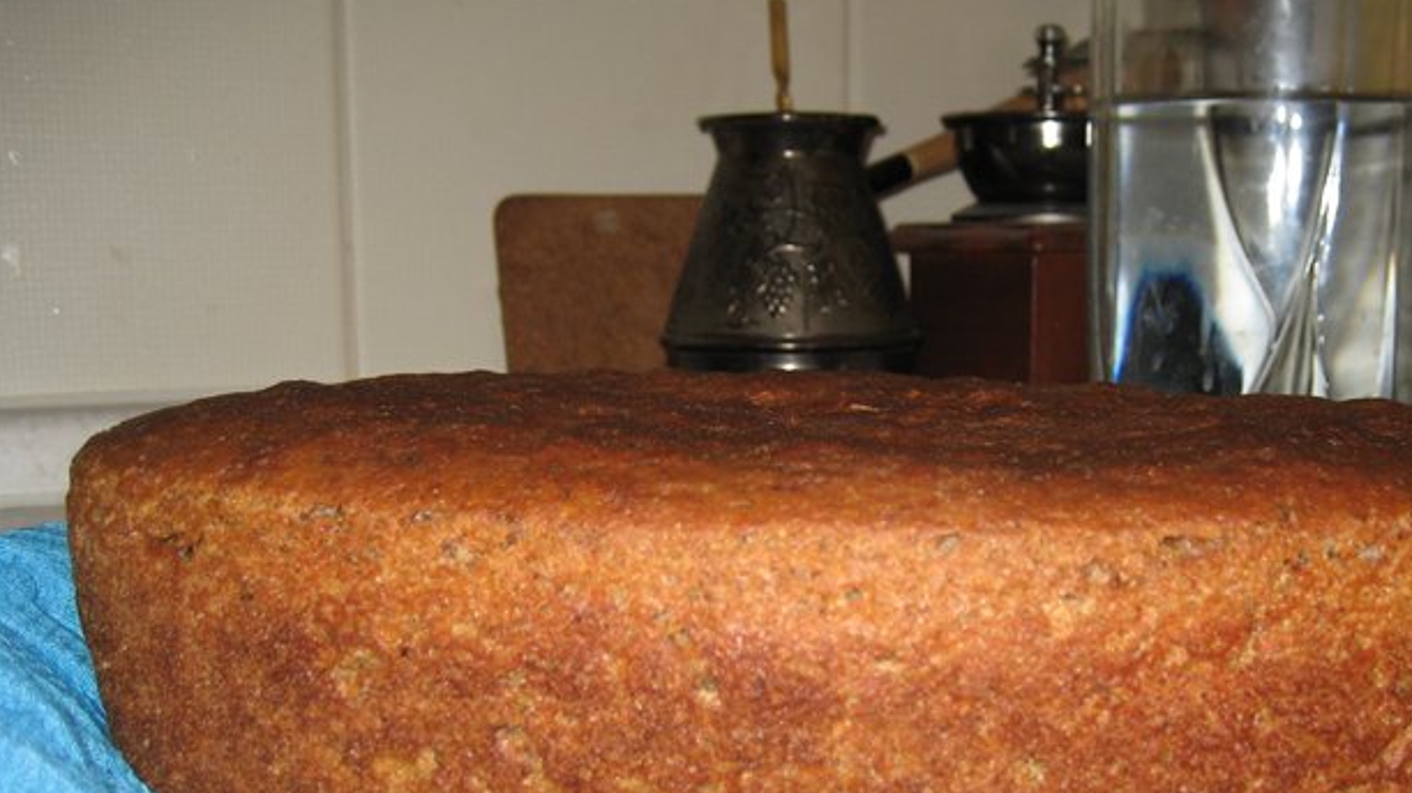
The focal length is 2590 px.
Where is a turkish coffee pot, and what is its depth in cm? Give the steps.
Location: (792, 245)
Edge pixels: (778, 1), (792, 369)
Span in pixels = √((792 - 778)² + (369 - 1)²) = 368 px
True span ≈ 9.7 cm
Distance from the camera = focal length · true span / span in pixels = 2590 · 9.7 / 368 = 68.3 cm
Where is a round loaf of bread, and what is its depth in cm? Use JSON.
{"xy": [887, 637], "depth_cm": 40.0}
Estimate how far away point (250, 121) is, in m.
0.714
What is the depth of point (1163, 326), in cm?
60.4
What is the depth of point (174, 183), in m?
0.706
